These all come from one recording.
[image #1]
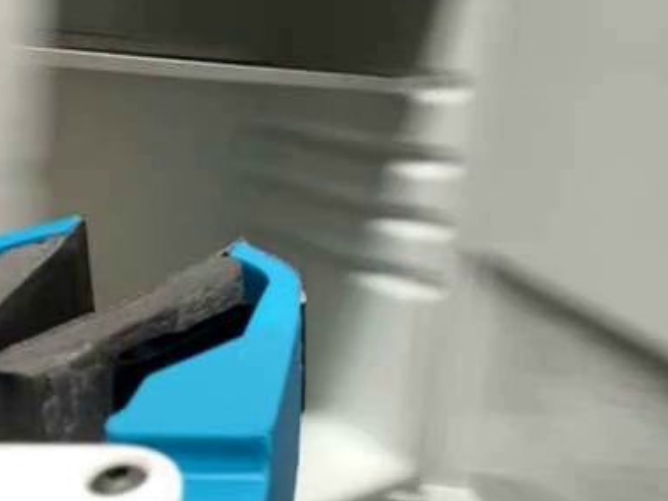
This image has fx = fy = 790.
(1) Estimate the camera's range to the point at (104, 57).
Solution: 32.4 centimetres.
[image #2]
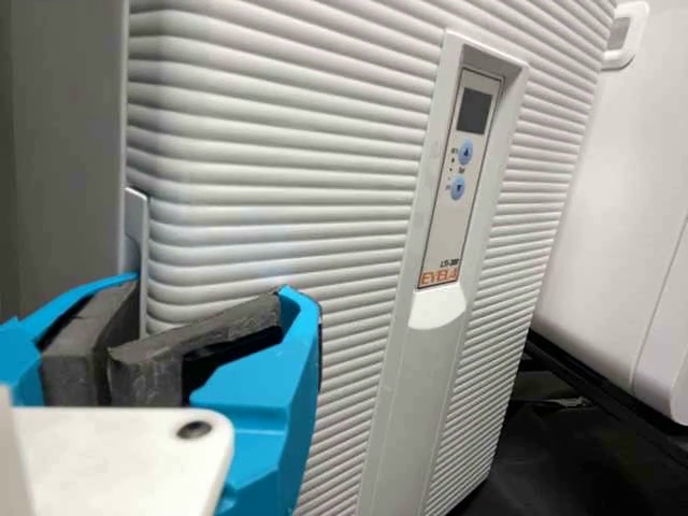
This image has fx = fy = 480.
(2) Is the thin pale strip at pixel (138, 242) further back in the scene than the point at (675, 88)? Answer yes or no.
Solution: No.
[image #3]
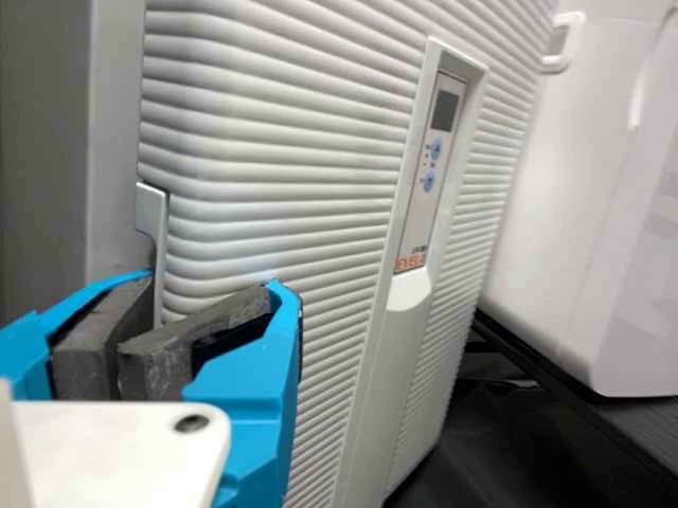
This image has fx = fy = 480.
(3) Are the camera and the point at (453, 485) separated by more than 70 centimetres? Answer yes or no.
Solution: No.
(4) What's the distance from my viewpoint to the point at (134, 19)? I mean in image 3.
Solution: 16.8 centimetres.
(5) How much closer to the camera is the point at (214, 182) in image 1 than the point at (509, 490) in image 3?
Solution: 8.0 centimetres.
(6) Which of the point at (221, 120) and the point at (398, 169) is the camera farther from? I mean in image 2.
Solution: The point at (398, 169).
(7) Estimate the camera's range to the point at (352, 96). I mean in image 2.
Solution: 19.3 centimetres.
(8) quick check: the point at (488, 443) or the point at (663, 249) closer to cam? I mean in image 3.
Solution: The point at (663, 249).
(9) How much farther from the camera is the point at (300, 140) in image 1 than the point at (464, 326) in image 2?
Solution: 8.5 centimetres.
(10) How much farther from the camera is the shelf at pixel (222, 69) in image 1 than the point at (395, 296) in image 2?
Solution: 10.4 centimetres.
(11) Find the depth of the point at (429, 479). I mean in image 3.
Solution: 44.6 centimetres.
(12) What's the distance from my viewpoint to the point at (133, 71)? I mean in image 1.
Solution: 33.2 centimetres.
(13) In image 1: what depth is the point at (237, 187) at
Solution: 38.1 centimetres.
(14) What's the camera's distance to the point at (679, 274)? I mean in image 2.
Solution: 31.8 centimetres.
